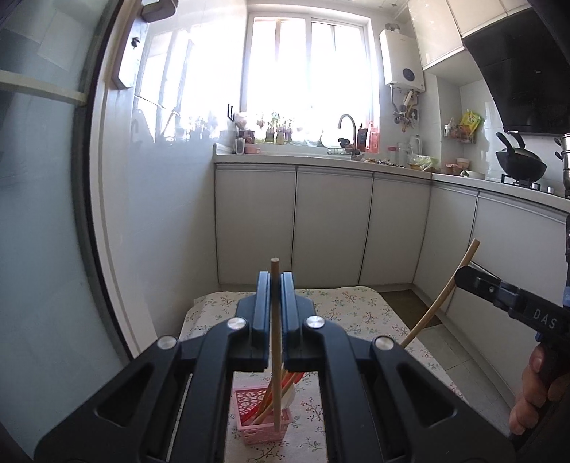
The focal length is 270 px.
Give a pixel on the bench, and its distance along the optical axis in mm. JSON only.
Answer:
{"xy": [358, 310], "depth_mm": 630}

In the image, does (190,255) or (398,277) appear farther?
(398,277)

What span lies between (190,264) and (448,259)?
46.77 inches

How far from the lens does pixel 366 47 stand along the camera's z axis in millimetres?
1346

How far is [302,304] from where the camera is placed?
8.9 cm

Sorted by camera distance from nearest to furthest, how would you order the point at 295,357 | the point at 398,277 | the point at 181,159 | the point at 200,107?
the point at 295,357, the point at 181,159, the point at 200,107, the point at 398,277

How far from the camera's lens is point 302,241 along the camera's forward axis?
1.112 m

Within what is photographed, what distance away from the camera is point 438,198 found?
39.61 inches

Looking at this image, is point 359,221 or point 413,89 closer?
point 359,221

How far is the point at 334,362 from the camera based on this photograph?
0.056m

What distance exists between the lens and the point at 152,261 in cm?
48.9

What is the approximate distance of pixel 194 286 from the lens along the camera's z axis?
0.803 metres

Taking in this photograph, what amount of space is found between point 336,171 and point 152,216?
82.4 cm

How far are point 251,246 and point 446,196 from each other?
41.37 inches

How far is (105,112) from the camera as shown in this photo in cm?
14.7

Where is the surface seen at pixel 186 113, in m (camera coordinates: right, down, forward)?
(-0.314, -0.380, 0.604)

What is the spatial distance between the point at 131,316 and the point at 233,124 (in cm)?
139.1

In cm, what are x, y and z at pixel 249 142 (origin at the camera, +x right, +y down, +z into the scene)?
(-24.3, -62.0, 147.0)

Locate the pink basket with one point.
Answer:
[261, 427]
